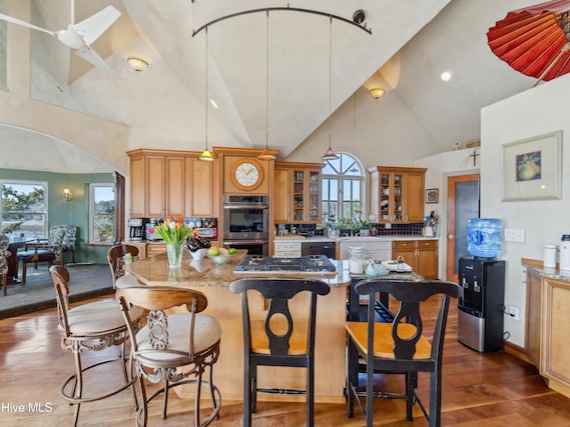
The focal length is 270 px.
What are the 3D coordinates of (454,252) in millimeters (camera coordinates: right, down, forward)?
(3353, 775, 5351)

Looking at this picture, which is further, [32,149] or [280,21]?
[32,149]

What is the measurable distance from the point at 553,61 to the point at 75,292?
267 inches

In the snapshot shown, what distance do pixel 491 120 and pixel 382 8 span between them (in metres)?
1.72

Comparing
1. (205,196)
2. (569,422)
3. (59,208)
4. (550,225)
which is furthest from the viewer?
(59,208)

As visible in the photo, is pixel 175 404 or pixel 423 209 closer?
pixel 175 404

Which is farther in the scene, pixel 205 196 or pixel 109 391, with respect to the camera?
pixel 205 196

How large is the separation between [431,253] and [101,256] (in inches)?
307

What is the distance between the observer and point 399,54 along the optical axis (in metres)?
5.32

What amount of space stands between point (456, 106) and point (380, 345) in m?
5.45

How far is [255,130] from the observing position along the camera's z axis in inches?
172

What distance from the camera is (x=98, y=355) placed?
8.84 ft

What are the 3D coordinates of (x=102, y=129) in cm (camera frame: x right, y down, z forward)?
(-337, -156, 490)

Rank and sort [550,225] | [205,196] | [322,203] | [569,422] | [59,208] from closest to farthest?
[569,422] → [550,225] → [205,196] → [322,203] → [59,208]

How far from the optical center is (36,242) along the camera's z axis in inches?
215

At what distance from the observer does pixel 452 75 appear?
4.85m

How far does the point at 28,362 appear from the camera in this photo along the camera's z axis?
2479 mm

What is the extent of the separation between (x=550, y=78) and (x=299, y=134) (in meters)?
3.02

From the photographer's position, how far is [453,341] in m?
3.02

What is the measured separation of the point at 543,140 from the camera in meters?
2.55

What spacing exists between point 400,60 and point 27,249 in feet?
30.1

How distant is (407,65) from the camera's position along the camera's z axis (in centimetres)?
537

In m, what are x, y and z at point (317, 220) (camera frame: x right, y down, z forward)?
(0.64, 0.14, 5.36)
